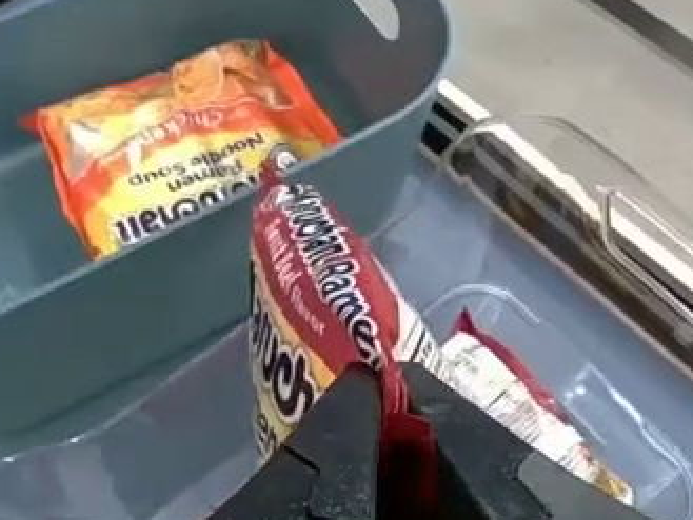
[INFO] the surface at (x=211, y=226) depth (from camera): 22.6 cm.
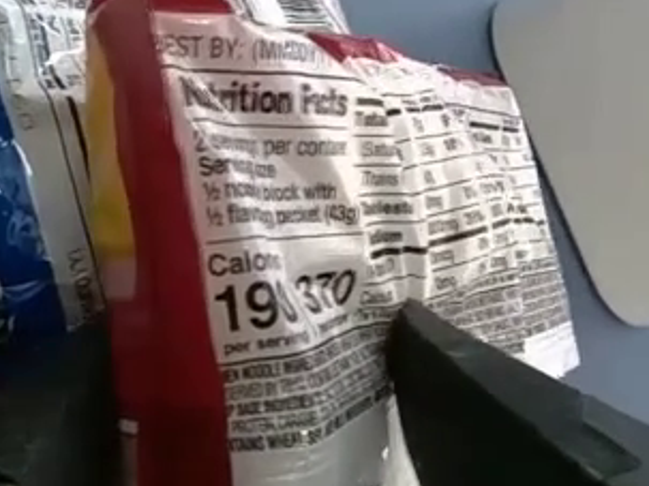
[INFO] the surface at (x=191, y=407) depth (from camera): 8.1 cm.
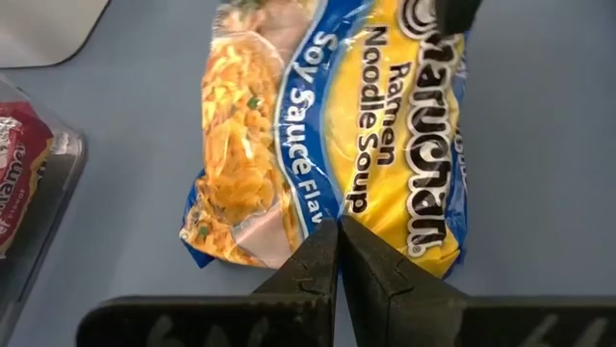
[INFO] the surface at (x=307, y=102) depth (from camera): 10.9 cm.
